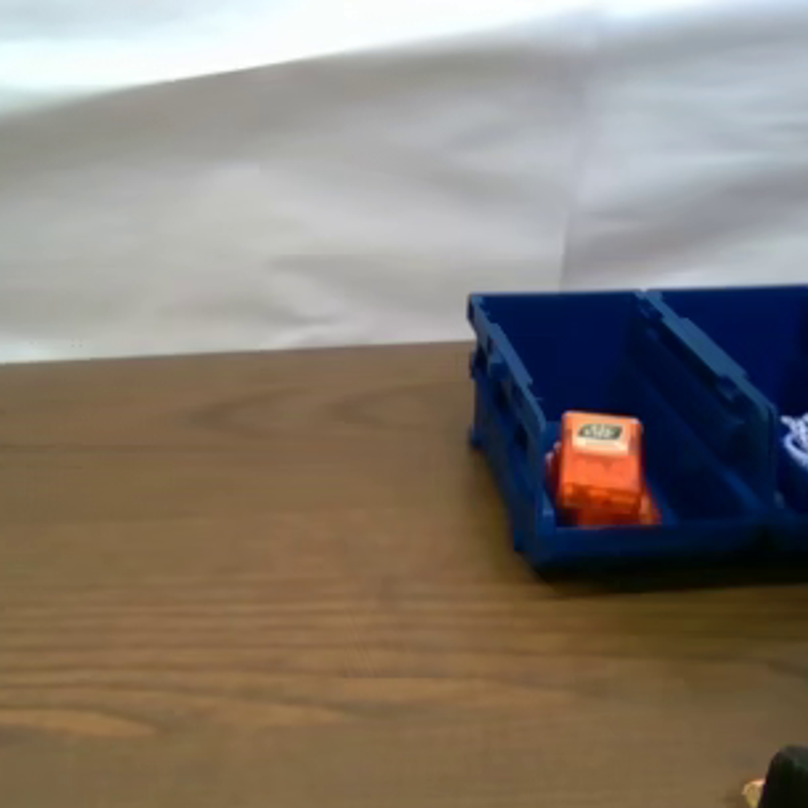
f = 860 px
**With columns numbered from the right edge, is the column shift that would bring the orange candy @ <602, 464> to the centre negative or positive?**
positive

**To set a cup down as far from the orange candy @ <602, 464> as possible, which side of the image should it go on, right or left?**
left

